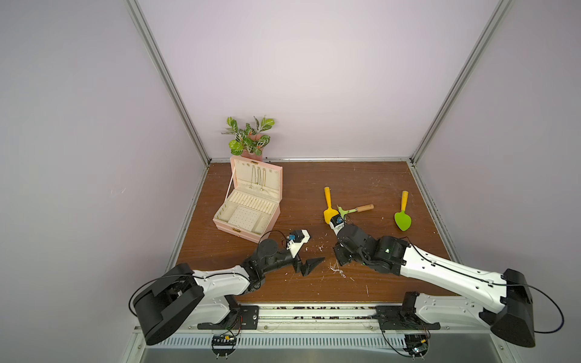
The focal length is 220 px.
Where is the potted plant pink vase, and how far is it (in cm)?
(248, 143), 90.6 cm
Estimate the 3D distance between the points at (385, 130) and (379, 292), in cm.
74.7
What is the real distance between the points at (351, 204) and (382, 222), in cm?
15.6
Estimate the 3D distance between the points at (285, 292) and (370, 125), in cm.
85.9
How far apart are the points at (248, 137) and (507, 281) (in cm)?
95.4
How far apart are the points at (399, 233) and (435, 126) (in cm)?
54.7
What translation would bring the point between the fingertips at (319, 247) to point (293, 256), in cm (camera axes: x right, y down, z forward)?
-8.9, 1.1, -5.9
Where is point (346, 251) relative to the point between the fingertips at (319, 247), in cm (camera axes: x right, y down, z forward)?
7.3, -1.8, -10.3
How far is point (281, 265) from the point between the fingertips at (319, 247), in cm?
14.8
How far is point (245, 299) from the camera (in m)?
0.80
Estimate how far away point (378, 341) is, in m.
0.71
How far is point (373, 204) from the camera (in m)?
1.03
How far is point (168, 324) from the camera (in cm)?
41.9
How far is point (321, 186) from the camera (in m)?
1.10
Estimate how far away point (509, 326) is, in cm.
40.9
